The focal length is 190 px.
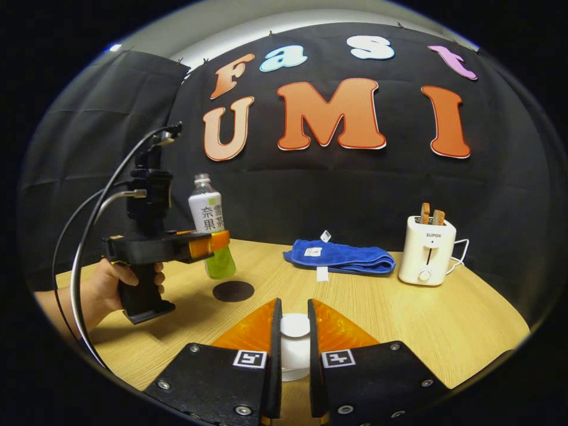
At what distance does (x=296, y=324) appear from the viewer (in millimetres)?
108

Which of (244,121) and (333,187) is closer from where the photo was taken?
(333,187)

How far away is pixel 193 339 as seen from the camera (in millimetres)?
199

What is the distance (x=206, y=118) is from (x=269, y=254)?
0.76m

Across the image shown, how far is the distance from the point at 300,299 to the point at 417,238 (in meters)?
0.28

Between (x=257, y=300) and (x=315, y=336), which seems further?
(x=257, y=300)

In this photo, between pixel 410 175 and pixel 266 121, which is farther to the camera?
pixel 266 121

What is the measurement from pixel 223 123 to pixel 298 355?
865 millimetres

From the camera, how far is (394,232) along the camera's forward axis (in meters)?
0.53

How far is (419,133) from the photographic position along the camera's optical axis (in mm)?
414

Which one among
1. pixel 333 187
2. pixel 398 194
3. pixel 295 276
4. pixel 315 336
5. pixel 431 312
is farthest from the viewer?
pixel 333 187

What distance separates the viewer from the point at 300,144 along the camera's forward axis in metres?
0.59

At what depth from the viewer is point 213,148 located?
2.433 ft

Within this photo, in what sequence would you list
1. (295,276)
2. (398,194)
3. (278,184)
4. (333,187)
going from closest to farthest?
(295,276), (398,194), (333,187), (278,184)

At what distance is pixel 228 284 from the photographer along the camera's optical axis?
15.58 inches

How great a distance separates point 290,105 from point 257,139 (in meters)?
0.19

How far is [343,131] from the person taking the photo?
524 mm

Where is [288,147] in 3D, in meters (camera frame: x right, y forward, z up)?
(0.014, 0.613, 0.257)

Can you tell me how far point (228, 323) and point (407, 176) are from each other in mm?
608

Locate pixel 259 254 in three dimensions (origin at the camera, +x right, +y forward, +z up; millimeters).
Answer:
(-81, 602, -154)

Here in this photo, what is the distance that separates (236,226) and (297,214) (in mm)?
271

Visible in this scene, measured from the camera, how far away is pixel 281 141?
0.62 meters

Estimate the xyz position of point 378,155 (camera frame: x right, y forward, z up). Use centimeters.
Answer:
(28.2, 49.6, 20.0)
